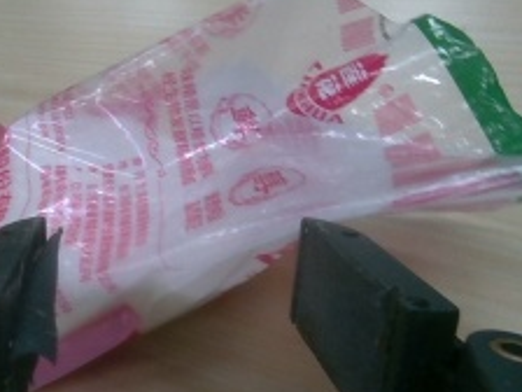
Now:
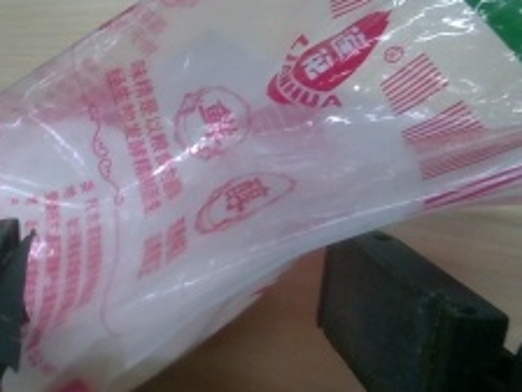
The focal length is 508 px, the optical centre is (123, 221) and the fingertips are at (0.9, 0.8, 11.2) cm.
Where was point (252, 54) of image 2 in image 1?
[277, 73]
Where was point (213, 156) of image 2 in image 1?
[239, 148]
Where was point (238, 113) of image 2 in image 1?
[262, 117]
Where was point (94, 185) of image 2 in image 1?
[142, 161]
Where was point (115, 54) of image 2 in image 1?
[168, 64]
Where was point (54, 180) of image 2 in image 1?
[112, 155]
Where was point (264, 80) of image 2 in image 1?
[284, 93]
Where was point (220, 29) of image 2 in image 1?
[253, 51]
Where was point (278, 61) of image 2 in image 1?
[297, 80]
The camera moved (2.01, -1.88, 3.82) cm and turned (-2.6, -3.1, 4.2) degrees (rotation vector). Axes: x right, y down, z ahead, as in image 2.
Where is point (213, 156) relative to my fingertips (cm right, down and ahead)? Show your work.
Match in image 1: (239, 148)
Lens distortion: small
With the camera's turn undone = (239, 148) rotated by (2.6, 3.1, -4.2) degrees = (263, 114)
Shift in x = 263 - 213 = 50 px
Pixels from centre = 263 - 123 = 140 px
Depth = (focal length · move right - pixels from centre · move ahead) / shift = (508 · 2.01 - 140 · 3.82) / 50 = (1021.08 - 534.8) / 50 = 486.28 / 50 = 9.7 cm
Right of the camera = (x - centre x) · depth / focal length = (213 - 123) · 9.7 / 508 = 1.7 cm
Down from the camera = (y - centre y) · depth / focal length = (156 - 221) · 9.7 / 508 = -1.2 cm
From the fingertips = (right, down, depth) - fingertips = (1.7, -1.2, 9.7) - (0.9, 0.8, 11.2) = (0.8, -2.0, -1.5) cm
Between the fingers? no
